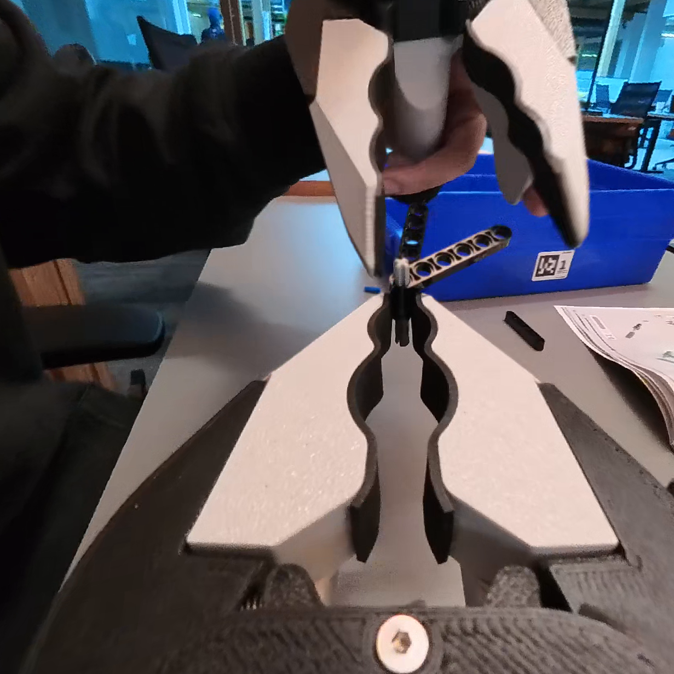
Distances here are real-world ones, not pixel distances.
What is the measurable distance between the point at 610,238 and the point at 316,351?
1.337ft

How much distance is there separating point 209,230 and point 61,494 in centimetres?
18.2

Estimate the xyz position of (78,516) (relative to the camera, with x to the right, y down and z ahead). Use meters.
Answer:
(-0.117, 0.083, 0.225)

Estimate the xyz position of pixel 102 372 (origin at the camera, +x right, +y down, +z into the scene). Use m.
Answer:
(-0.467, 0.072, 0.988)

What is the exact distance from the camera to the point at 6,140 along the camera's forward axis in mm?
287

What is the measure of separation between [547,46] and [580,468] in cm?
14.7

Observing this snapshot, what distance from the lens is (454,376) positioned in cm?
9.3

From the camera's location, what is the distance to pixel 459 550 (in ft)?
0.232

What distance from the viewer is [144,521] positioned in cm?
7.1

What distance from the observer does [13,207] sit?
0.308 meters

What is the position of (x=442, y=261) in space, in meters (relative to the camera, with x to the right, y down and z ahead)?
(0.036, -0.025, 0.145)

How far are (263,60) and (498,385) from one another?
248 mm

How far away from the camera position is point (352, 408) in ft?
0.289

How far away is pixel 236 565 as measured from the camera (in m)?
0.064

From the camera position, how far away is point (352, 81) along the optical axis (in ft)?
0.501

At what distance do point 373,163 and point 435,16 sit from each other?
81mm

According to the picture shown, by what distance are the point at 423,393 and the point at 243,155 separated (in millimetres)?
222

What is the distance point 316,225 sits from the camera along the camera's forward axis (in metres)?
0.615
